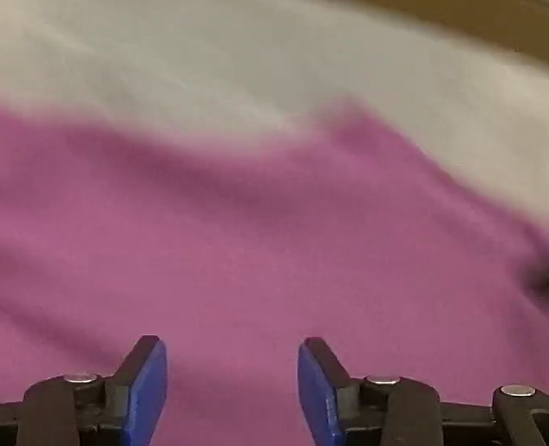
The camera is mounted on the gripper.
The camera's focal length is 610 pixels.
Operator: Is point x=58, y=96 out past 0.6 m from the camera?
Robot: no
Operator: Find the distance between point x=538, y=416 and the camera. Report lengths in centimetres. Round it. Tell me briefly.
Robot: Measured from the camera, point x=538, y=416 is 9 cm away.
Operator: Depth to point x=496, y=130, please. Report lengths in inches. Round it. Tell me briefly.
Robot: Point x=496, y=130 sits 21 in from the camera.
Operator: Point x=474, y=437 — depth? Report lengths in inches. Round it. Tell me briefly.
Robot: In this image, the depth of point x=474, y=437 is roughly 4 in.
